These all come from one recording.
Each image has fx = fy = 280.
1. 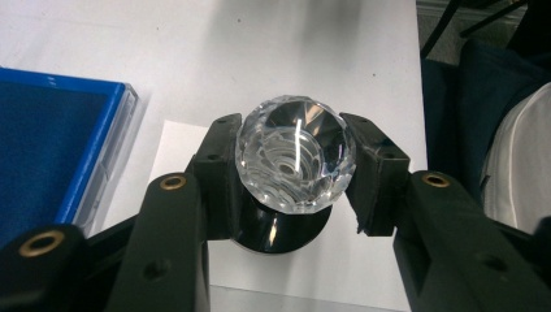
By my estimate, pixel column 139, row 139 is 16.7 cm from the camera.
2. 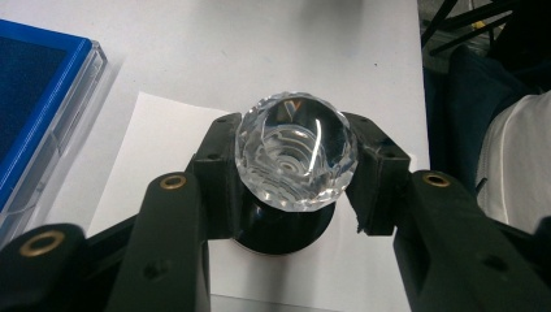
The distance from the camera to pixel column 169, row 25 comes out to 16.3 cm.
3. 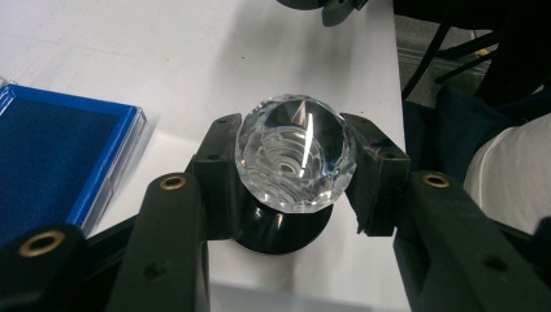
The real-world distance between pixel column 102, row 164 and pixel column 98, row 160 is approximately 0.4 cm.
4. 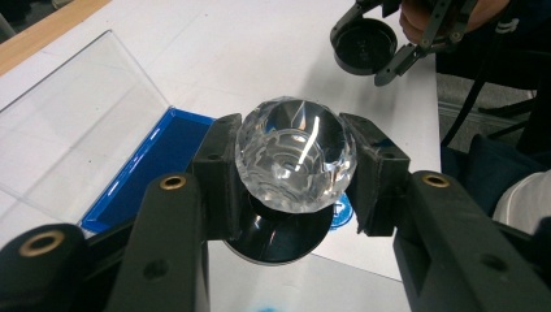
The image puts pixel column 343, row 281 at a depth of 20.1 cm.
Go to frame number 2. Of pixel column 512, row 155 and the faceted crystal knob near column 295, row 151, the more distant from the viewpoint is pixel column 512, row 155.
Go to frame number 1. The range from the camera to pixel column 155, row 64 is 18.8 cm.
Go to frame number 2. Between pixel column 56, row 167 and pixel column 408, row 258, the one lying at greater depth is pixel column 56, row 167.
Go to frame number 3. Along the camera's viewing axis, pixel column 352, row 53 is 23.9 cm out.
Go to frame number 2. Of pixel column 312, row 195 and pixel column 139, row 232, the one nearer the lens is pixel column 139, row 232.
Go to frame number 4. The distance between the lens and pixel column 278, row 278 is 20.2 cm.
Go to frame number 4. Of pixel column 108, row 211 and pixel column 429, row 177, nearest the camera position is pixel column 429, row 177.
